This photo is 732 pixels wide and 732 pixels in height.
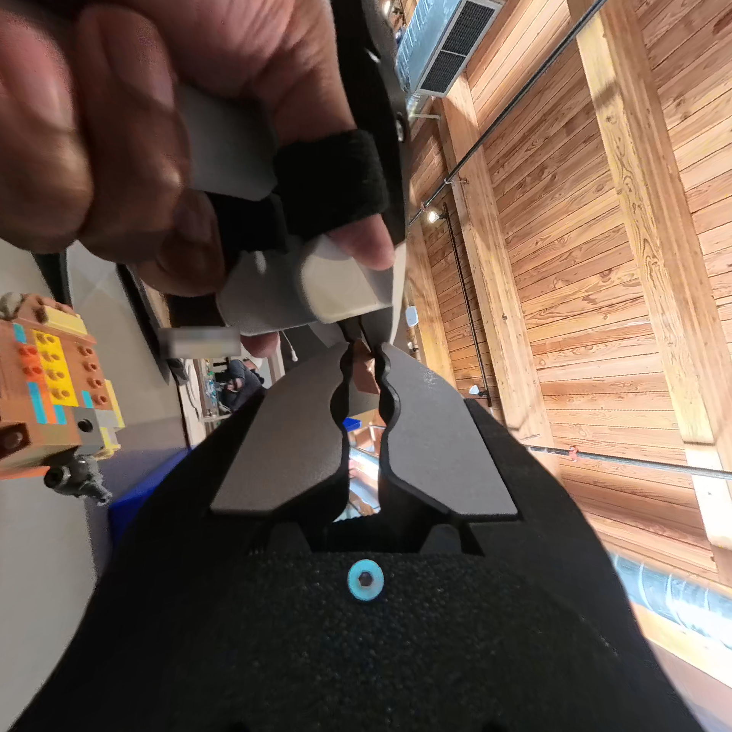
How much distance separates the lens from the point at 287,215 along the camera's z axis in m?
0.094

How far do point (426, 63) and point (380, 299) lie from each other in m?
3.169

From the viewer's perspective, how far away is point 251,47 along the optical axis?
69 mm

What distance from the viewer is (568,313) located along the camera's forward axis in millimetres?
2523

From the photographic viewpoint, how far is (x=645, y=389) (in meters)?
2.125

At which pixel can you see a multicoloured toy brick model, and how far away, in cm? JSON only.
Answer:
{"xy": [51, 392], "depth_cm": 11.2}

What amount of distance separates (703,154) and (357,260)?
8.856 feet

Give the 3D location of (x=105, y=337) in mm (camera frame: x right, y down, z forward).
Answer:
(-203, -22, 240)

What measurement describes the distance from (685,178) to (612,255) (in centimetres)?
50.6

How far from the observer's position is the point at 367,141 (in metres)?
0.086

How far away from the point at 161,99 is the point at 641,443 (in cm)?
299.6

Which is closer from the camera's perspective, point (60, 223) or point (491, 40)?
point (60, 223)

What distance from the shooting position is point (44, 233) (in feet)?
0.221

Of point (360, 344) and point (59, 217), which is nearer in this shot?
point (59, 217)

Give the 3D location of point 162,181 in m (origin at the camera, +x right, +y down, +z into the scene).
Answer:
(-0.046, -0.042, 0.070)

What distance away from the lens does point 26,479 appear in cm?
13.5

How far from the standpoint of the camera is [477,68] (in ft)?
9.614

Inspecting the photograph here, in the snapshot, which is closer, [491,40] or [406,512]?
[406,512]
